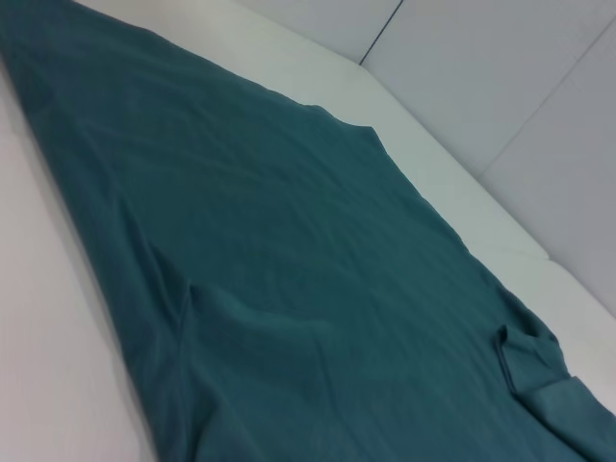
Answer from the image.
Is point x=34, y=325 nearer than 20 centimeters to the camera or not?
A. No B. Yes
A. No
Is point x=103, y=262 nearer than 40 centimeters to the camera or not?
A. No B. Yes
B. Yes
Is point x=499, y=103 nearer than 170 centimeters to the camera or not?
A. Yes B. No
A. Yes
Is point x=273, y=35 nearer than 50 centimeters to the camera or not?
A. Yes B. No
B. No
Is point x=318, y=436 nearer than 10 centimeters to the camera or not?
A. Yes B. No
B. No
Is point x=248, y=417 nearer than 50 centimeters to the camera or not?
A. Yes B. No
A. Yes
